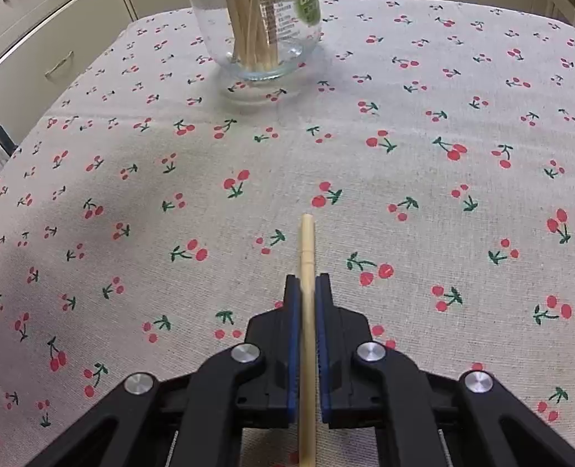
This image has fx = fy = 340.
What's the distance between pixel (325, 96) and pixel (353, 49)? (in centimetres) Format: JSON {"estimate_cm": 6.1}
What's the range from the camera to pixel (73, 250)? (in centimetres) Format: JSON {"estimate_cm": 16.7}
please estimate depth for pixel (39, 140)
(in centimetres) Format: JSON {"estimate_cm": 23.9}
Depth of pixel (542, 416) from the viewer? (in centimetres) Format: JSON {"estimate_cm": 8.3}
Would you say pixel (189, 160) sits under 9 centimetres away from the camera? Format: JSON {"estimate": false}
distance from pixel (39, 140) to pixel (542, 416)? (in centimetres) Format: JSON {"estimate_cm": 37.9}
